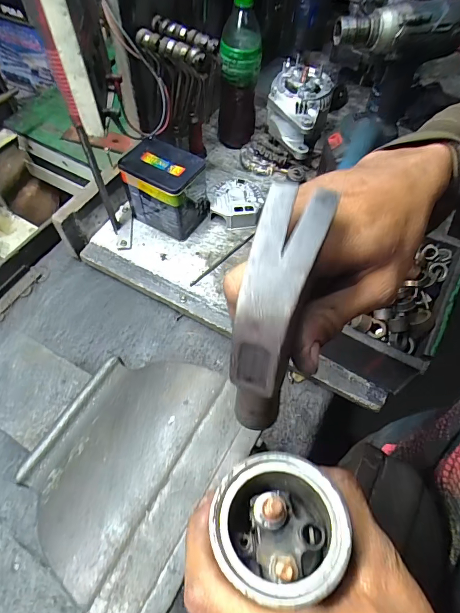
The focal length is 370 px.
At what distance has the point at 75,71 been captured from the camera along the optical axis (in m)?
0.408

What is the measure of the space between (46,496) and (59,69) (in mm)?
435

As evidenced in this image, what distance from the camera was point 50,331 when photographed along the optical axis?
653 mm

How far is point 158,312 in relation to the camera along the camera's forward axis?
0.671 m

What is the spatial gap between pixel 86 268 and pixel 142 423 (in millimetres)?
477

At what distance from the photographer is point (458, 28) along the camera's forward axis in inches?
19.12

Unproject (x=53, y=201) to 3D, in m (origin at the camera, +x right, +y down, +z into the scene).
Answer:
(-0.622, -0.369, 1.315)

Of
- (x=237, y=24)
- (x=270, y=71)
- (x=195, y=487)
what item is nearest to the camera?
(x=195, y=487)

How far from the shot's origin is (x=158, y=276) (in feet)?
2.202

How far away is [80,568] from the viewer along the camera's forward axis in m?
0.259

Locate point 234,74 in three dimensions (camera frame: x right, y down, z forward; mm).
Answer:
(8, -437, 703)

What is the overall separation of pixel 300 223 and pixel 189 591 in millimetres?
165

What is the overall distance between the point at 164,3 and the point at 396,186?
0.594 meters

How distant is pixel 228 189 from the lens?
28.82 inches

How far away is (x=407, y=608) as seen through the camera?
16.5 cm

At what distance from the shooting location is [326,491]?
0.606 ft

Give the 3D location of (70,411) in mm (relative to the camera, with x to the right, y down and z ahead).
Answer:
(-162, 107, 380)

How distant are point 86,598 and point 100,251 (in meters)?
0.558

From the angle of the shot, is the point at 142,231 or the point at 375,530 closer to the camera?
the point at 375,530

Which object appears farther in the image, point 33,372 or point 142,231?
point 142,231

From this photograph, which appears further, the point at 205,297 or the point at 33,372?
the point at 205,297

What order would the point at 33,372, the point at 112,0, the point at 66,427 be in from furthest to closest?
the point at 112,0 > the point at 33,372 > the point at 66,427

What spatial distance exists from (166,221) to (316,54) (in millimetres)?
812
